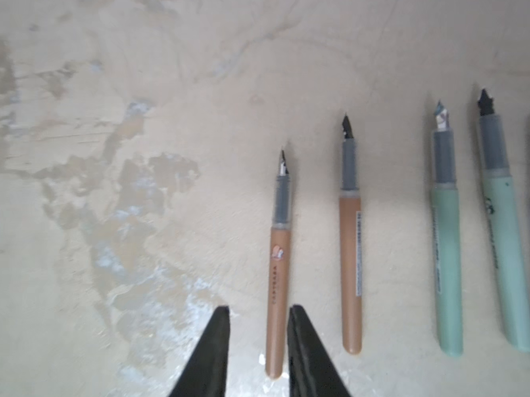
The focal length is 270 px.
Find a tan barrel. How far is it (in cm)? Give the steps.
Location: (278, 267)
Edge pixels: (274, 378), (280, 229)
Apparent span = √((280 - 274)² + (378 - 229)²) = 149 px
True span ≈ 8.4 cm
Distance from the camera = focal length · true span / apparent span = 270 · 8.4 / 149 = 15.2 cm
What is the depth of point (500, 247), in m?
0.13
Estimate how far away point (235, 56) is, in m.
0.18
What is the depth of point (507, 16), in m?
0.15
